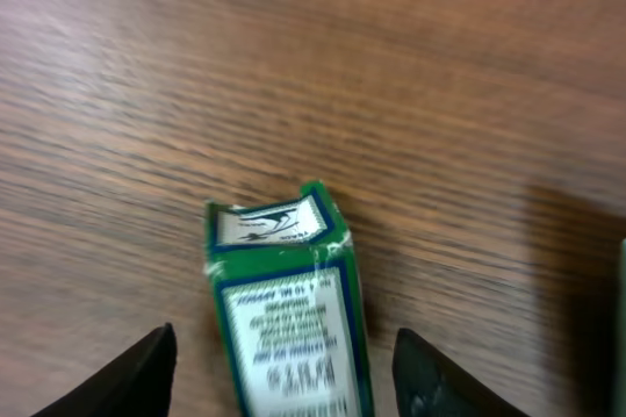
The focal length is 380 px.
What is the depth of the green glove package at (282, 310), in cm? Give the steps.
Physical size ≈ 2.7 cm
Endpoints: (220, 323), (360, 295)
Size in the image = sqrt((360 - 220)^2 + (323 - 295)^2) = 143 px
Distance = focal length * physical size / size in the image = 380 * 2.7 / 143 = 7.2 cm
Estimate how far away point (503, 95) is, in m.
0.096
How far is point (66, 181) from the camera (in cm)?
10.6
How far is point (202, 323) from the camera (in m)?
0.107
